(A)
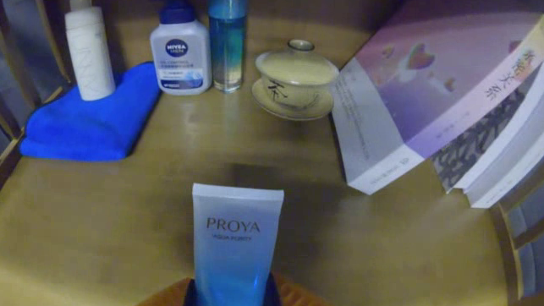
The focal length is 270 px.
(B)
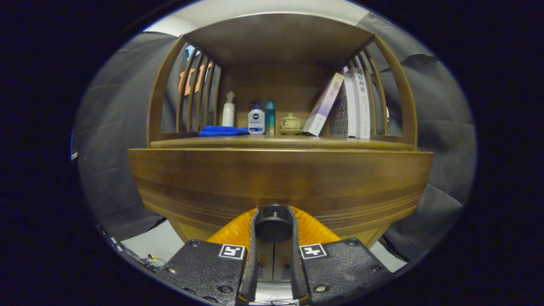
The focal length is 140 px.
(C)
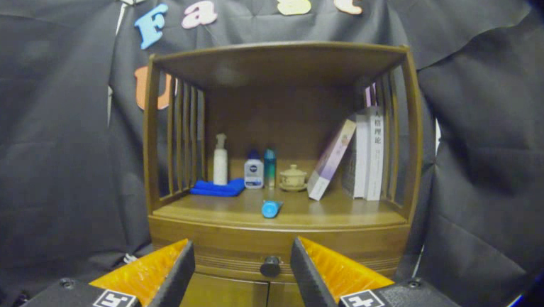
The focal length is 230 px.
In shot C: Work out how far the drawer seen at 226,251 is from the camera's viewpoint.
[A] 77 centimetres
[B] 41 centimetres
B
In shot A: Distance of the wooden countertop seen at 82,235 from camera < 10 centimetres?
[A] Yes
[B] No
B
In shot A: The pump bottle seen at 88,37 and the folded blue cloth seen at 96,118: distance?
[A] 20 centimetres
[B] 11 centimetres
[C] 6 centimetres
B
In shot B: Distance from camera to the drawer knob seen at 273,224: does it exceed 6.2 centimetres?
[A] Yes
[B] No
A
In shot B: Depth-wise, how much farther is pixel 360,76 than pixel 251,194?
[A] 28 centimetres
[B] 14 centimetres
B
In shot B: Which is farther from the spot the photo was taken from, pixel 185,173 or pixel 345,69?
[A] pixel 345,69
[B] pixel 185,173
A
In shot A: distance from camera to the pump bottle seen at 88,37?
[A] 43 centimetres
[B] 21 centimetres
B
